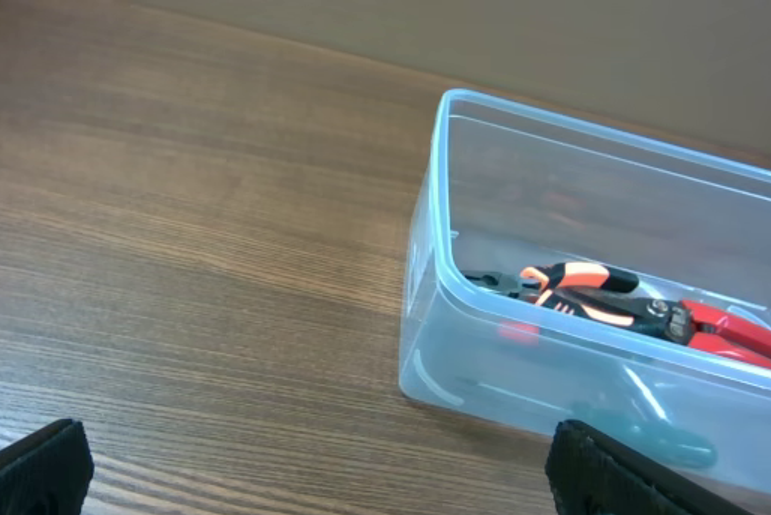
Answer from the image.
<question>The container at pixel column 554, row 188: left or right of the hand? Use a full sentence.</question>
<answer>To center on the container at pixel column 554, row 188, the arm must translate right.</answer>
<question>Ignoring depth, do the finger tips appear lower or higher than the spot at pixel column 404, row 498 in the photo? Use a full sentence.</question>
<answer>In the photo, the finger tips appear higher than the spot at pixel column 404, row 498.</answer>
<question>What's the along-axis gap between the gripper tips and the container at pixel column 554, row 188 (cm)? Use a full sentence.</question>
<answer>Looking down the gripper's axis, the fingertips are behind the container at pixel column 554, row 188 by 27.1 centimeters.</answer>
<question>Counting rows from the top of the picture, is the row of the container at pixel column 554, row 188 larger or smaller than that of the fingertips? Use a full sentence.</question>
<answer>The row number is smaller for the container at pixel column 554, row 188.</answer>
